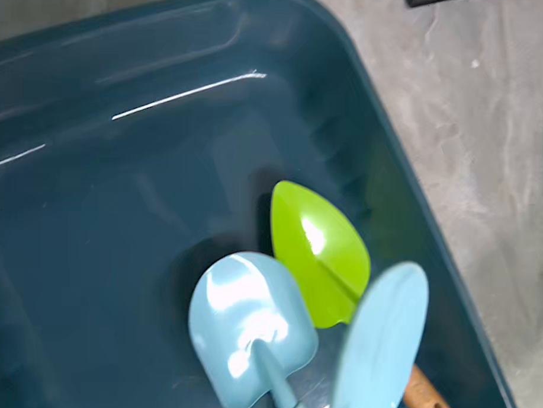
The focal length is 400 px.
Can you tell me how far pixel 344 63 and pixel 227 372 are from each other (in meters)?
0.189

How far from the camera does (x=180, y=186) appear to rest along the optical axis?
263mm

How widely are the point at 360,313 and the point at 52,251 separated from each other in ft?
0.663

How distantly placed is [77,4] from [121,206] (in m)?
0.121

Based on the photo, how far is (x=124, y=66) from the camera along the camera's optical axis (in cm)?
23.4

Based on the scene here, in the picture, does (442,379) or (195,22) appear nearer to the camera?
(195,22)

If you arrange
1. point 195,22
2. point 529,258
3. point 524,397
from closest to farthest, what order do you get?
point 195,22, point 524,397, point 529,258

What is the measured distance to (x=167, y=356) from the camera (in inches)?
9.71

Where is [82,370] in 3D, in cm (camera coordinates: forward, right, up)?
(23.4, -10.2, -8.6)

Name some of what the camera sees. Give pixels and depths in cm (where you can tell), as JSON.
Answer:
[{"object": "light blue shovel", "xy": [379, 337]}, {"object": "dark teal storage box", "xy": [35, 195], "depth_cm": 24.0}]

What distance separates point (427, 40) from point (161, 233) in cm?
28.0

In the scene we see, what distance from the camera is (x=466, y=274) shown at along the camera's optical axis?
32.4 cm

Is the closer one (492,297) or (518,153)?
(492,297)

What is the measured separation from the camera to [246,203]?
27.4 centimetres

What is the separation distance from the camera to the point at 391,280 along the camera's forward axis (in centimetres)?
10.2

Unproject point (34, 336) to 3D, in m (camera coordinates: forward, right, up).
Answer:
(0.230, -0.125, -0.067)

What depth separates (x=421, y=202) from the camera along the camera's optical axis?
0.241 metres

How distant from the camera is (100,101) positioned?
0.249m
